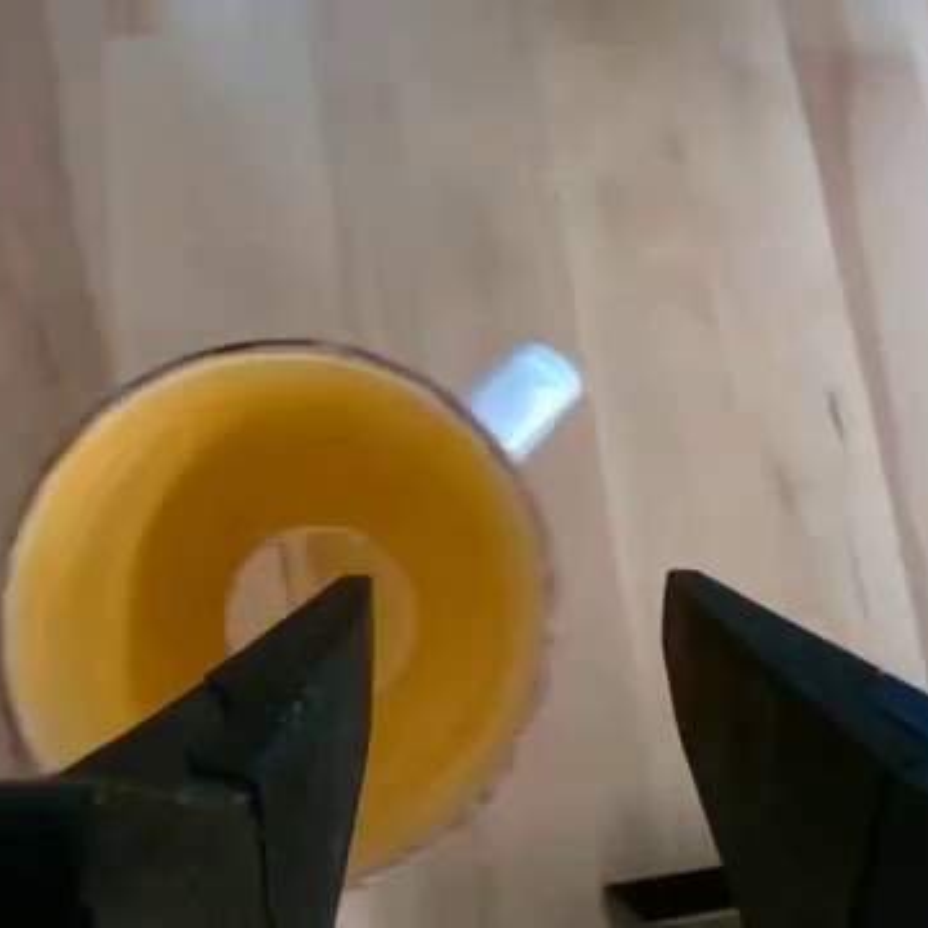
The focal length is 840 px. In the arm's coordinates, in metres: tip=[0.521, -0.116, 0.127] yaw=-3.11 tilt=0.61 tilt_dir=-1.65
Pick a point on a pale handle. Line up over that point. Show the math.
Pale handle: at (524, 395)
Where the gripper would land: (494, 621)
Gap right in the image ~ 0.008 m
Gap up in the image ~ 0.043 m
Image right, in the arm's axes = (cos(yaw), sin(yaw)) = (cos(-3.11), sin(-3.11)) = (-1.000, -0.032)
Image up, in the arm's axes = (-sin(yaw), cos(yaw)) = (0.032, -1.000)
Move = gap right * image right + gap up * image up = 0.008 * (-1.000, -0.032) + 0.043 * (0.032, -1.000) = (-0.007, -0.043) m
Goal = tip + move = (0.521, -0.116) + (-0.007, -0.043) = (0.514, -0.159) m
Length of the move = sqrt((-0.007)**2 + (-0.043)**2) = 0.044 m
Lined up before the move (within 0.02 m)? 0.044 >= 0.02, so no
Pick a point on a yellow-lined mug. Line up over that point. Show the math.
Yellow-lined mug: at (284, 467)
Where the gripper would land: (494, 621)
Gap right in the image ~ -0.036 m
Gap up in the image ~ 0.027 m
Image right, in the arm's axes = (cos(yaw), sin(yaw)) = (cos(-3.11), sin(-3.11)) = (-1.000, -0.032)
Image up, in the arm's axes = (-sin(yaw), cos(yaw)) = (0.032, -1.000)
Move = gap right * image right + gap up * image up = -0.036 * (-1.000, -0.032) + 0.027 * (0.032, -1.000) = (0.037, -0.026) m
Goal = tip + move = (0.521, -0.116) + (0.037, -0.026) = (0.558, -0.142) m
Length of the move = sqrt(0.037**2 + (-0.026)**2) = 0.045 m
Lined up before the move (within 0.02 m)? 0.045 >= 0.02, so no
